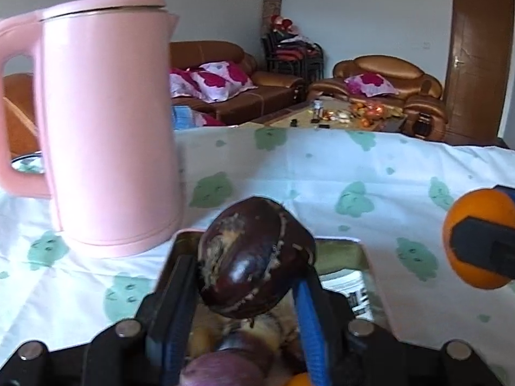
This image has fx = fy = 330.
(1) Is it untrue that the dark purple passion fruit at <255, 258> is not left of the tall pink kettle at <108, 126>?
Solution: no
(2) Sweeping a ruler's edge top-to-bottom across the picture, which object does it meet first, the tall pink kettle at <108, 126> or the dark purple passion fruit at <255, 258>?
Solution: the tall pink kettle
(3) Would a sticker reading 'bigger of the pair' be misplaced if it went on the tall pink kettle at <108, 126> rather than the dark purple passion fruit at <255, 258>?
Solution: no
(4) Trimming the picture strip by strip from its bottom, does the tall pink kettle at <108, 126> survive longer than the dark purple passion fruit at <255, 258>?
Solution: yes
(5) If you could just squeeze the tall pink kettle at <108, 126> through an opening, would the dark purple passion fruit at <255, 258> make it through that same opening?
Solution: yes
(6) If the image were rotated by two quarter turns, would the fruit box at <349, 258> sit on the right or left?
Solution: left
